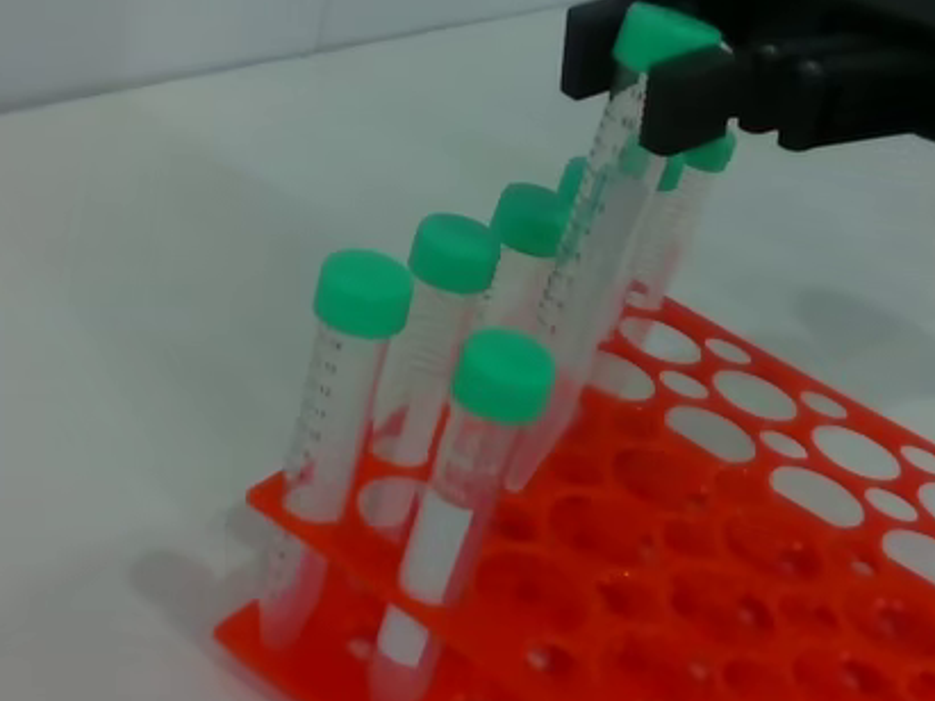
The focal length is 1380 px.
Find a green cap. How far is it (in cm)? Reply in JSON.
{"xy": [506, 369], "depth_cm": 28.4}
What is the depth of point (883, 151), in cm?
85.4
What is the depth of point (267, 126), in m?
0.627
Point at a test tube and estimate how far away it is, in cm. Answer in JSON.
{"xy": [362, 292], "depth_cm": 29.2}
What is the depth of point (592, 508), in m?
0.372
